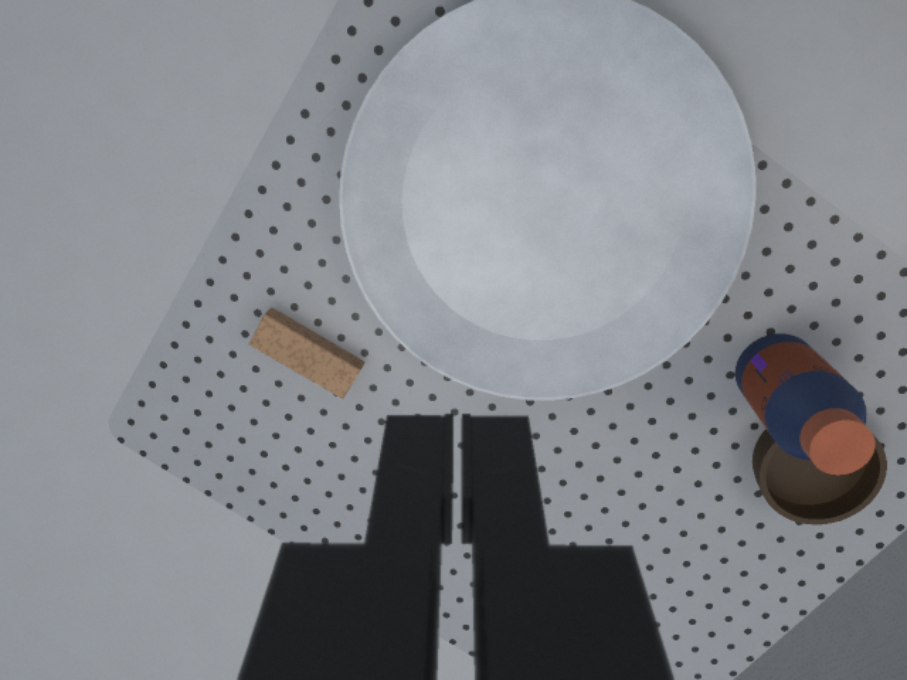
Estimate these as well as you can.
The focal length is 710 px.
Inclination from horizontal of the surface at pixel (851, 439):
0°
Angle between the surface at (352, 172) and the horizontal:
31°
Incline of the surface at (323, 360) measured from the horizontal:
1°
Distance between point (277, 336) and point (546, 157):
196 millimetres
